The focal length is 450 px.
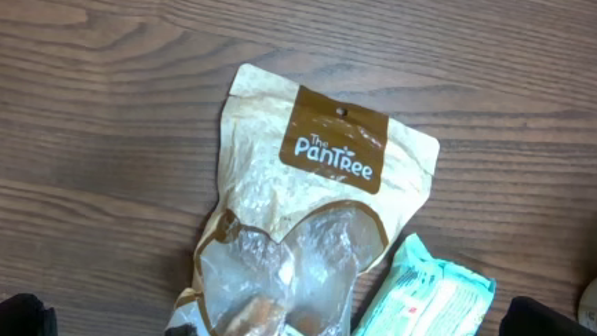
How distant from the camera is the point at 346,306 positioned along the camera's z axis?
0.29 meters

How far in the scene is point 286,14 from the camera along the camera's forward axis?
1.035 ft

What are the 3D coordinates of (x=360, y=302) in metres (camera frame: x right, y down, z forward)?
(0.044, 0.097, 0.329)

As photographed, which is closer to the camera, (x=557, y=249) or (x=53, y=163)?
(x=53, y=163)

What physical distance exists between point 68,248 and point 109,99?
0.11 meters

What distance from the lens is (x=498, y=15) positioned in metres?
0.34

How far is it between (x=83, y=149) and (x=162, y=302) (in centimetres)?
11.9

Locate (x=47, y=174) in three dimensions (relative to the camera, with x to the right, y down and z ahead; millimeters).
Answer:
(-171, 4, 292)

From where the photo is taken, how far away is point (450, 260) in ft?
1.12

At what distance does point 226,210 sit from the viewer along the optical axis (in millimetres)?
286

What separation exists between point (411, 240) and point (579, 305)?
155mm

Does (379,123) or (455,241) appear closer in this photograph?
(379,123)

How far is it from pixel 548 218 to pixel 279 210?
21.3 cm

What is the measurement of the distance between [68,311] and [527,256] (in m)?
0.34

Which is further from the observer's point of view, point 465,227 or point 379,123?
point 465,227

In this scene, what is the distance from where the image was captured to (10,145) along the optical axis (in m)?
0.29

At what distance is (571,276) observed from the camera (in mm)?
356

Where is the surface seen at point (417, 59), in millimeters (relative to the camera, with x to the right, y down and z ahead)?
(85, -79, 332)

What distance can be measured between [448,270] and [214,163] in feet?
0.57

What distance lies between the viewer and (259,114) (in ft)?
0.96

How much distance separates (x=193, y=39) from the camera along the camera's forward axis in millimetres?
305
